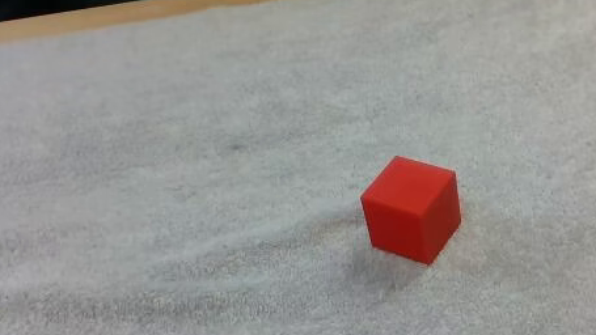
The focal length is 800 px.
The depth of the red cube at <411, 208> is 41.9 centimetres.
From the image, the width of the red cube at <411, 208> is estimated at 5.9 centimetres.
